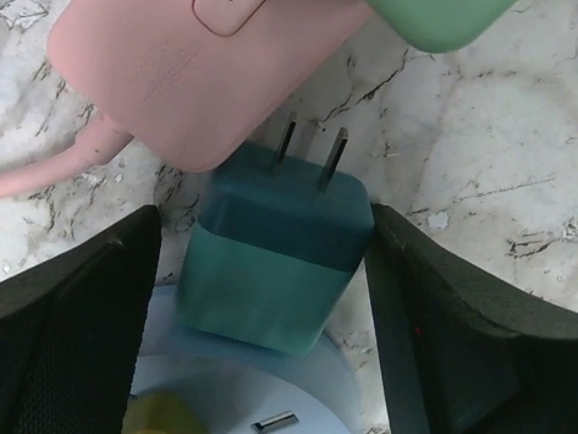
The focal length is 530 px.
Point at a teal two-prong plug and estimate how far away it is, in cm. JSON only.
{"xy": [278, 261], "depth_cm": 12.6}
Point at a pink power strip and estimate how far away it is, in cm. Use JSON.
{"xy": [192, 56], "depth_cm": 10.5}
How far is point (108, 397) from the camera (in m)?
0.103
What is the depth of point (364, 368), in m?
0.175
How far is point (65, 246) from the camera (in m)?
0.156
